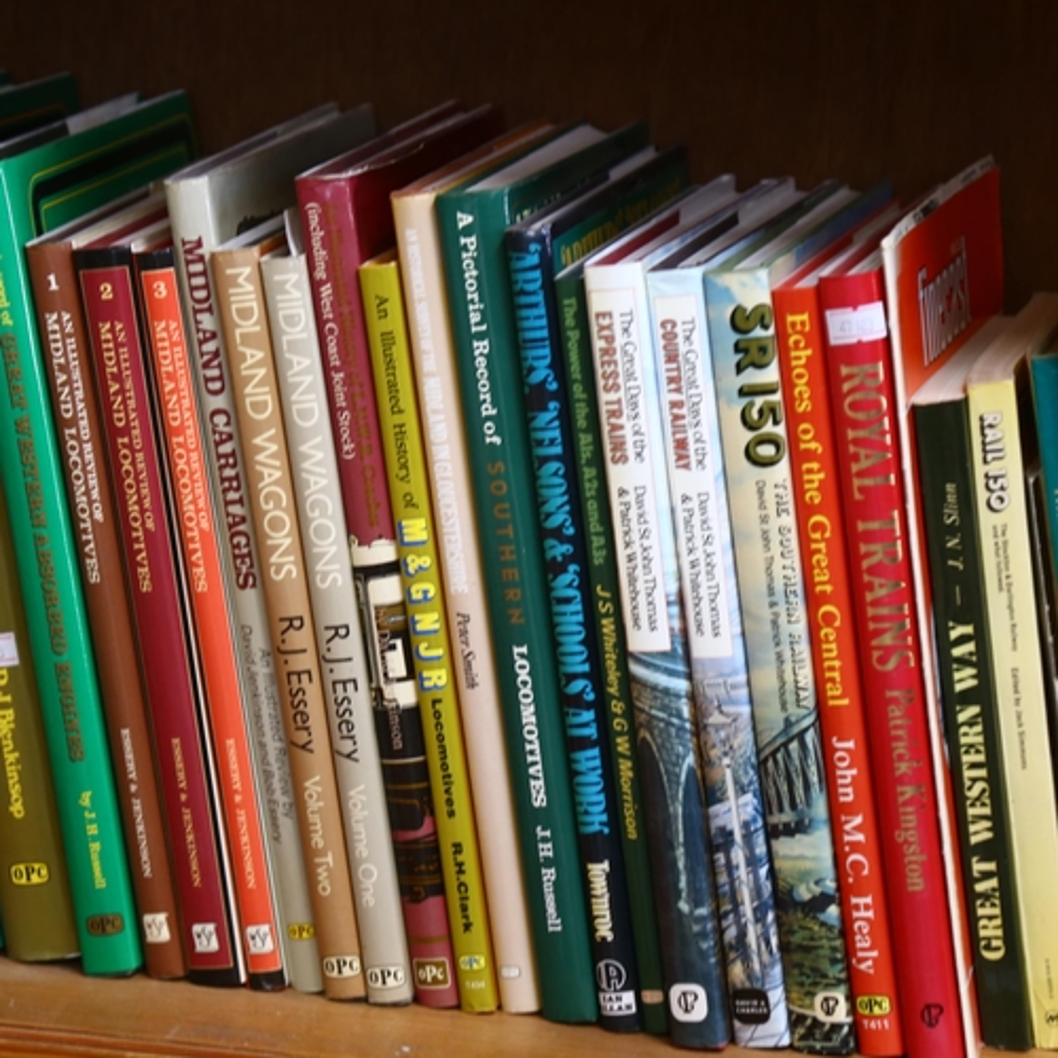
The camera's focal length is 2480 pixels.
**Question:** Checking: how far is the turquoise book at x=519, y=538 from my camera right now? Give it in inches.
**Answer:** I'd estimate 31.3 in.

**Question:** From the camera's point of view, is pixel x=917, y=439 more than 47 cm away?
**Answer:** yes

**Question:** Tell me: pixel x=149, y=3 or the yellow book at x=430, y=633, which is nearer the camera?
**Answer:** the yellow book at x=430, y=633

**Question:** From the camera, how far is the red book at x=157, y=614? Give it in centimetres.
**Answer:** I'd say 83.6 cm.

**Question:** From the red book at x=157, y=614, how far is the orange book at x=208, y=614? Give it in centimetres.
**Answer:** Estimated: 1.8 cm.

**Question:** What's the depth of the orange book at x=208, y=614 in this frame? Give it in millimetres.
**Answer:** The camera is 834 mm from the orange book at x=208, y=614.

